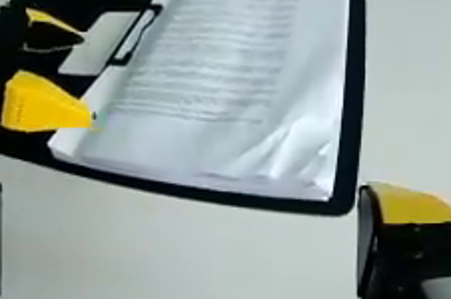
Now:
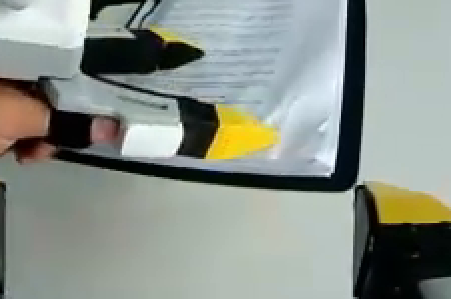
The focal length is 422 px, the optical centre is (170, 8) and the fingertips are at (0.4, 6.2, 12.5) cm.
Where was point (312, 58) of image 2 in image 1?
[312, 79]
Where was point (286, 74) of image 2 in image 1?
[287, 94]
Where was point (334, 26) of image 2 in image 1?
[334, 48]
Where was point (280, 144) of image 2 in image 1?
[279, 165]
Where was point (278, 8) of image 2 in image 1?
[279, 27]
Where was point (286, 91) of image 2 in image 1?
[286, 111]
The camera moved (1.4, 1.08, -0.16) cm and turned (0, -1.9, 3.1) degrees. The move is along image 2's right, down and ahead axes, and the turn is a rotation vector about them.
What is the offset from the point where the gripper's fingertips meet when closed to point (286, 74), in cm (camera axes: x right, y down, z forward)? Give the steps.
Same point in image 1: (287, 94)
Lens distortion: small
Without the rotation = (287, 94) rotated by (0, 1.9, -3.1) degrees = (307, 88)
Shift in x = 307 − 286 = 21 px
Pixels from centre = 307 − 170 = 137 px
Depth = (focal length × move right − pixels from centre × move ahead) ÷ shift = (422 × 1.4 − 137 × (-0.16)) ÷ 21 = (590.8 − (-21.92)) ÷ 21 = 612.72 ÷ 21 = 29.2 cm
Right of the camera ≈ 8.3 cm
Down from the camera ≈ 4.7 cm
From the fingertips = (right, down, depth) − fingertips = (8.3, 4.7, 29.2) − (0.4, 6.2, 12.5) = (7.9, -1.5, 16.7) cm
Between the fingers? no
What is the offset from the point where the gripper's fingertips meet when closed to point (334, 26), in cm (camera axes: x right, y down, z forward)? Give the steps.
Same point in image 1: (334, 48)
Lens distortion: too large to triangulate
Estimated depth ≈ 31.4 cm
Right of the camera ≈ 12.8 cm
Down from the camera ≈ 1.4 cm
From the fingertips = (right, down, depth) − fingertips = (12.8, 1.4, 31.4) − (0.4, 6.2, 12.5) = (12.4, -4.8, 18.9) cm
Between the fingers? no
